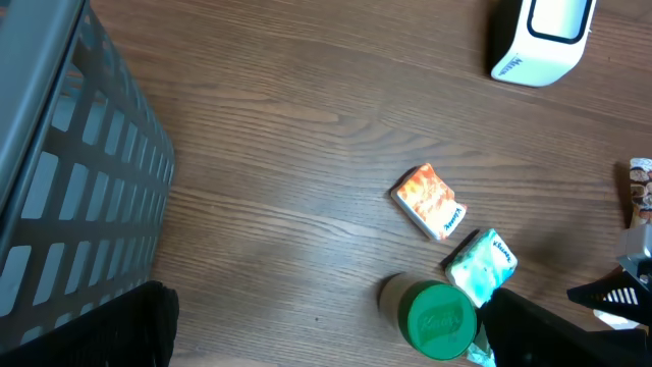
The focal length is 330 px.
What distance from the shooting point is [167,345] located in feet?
0.314

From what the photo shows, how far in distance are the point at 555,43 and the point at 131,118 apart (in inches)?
17.24

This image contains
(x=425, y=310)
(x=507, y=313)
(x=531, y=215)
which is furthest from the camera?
(x=531, y=215)

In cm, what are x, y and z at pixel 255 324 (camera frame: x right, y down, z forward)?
(-7.7, 14.9, 35.0)

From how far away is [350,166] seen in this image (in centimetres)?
39.0

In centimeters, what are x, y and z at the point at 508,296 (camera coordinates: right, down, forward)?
(4.8, 2.9, 8.6)

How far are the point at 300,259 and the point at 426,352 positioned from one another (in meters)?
0.155

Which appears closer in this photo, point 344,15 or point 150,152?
point 150,152

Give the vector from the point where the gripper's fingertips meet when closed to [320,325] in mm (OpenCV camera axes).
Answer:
(-7, 120, 264)

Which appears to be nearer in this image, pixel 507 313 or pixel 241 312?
pixel 507 313

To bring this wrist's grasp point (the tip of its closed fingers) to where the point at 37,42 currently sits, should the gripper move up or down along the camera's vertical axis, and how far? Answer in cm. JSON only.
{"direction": "up", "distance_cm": 8.2}

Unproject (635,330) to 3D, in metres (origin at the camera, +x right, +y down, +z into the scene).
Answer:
(0.261, 0.124, 0.278)

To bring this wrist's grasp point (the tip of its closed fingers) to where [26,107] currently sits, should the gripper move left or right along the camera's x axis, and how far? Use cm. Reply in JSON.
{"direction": "left", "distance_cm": 9.7}

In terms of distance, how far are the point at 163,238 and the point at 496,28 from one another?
485 mm

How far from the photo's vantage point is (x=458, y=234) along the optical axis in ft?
1.299

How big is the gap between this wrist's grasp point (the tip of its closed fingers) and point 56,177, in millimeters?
122

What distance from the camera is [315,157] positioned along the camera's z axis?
38.5 centimetres

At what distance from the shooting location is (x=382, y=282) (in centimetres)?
37.5

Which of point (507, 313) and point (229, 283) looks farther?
point (229, 283)

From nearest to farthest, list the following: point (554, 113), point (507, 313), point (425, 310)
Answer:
1. point (507, 313)
2. point (425, 310)
3. point (554, 113)

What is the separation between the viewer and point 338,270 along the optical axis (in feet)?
1.214

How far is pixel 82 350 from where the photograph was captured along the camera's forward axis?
0.207 ft

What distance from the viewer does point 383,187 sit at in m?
0.391

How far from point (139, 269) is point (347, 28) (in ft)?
1.163

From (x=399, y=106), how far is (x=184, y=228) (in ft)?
0.943

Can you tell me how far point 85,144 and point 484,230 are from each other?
40.0cm

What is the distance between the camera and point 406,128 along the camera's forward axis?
1.334 ft
